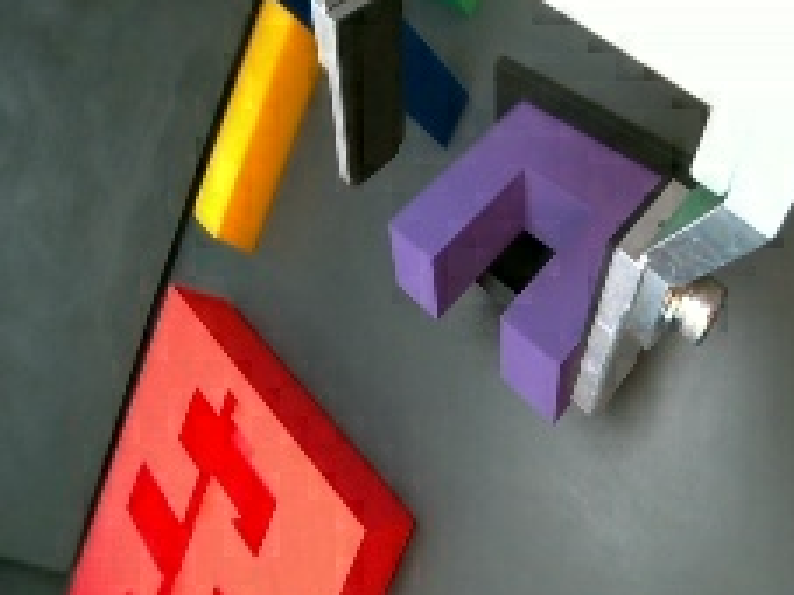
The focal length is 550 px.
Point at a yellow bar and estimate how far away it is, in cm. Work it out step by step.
Pixel: (281, 68)
Opposite edges: (225, 113), (291, 135)
Size in the image = √((291 − 225)² + (135 − 113)²) = 70 px
True size ≈ 5.1 cm
Depth = focal length × true size / size in the image = 550 × 5.1 / 70 = 40.1 cm
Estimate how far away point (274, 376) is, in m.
0.393
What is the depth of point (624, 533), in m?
0.282
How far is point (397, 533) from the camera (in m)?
0.333
